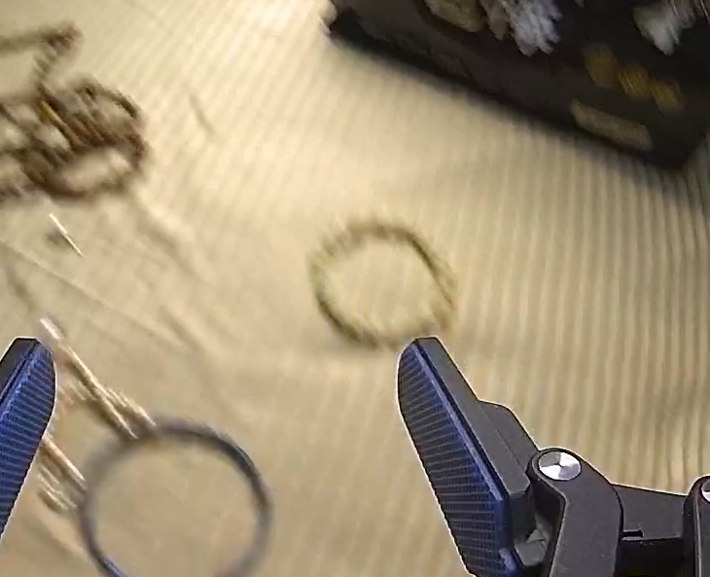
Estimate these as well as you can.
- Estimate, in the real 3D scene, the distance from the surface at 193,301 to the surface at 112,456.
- Around 7.3 cm.
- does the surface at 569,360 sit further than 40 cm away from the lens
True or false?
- False.
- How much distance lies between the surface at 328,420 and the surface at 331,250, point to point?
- Around 7.5 cm.
